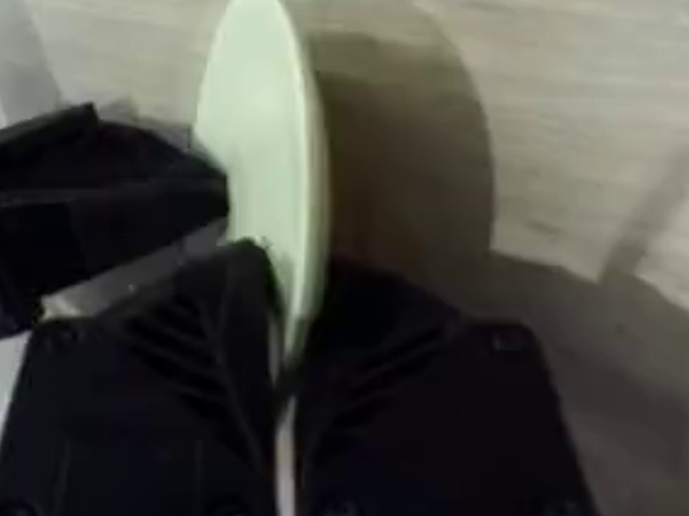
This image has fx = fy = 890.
point (8, 3) camera distance = 32.6 centimetres.
camera depth of point (62, 6) = 30.4 centimetres.
depth margin point (461, 27) over point (152, 473) = 8.0 centimetres.
farther from lens, point (383, 176) or point (583, 183) = Point (383, 176).
distance from point (458, 147) to point (461, 27) = 2.7 centimetres.
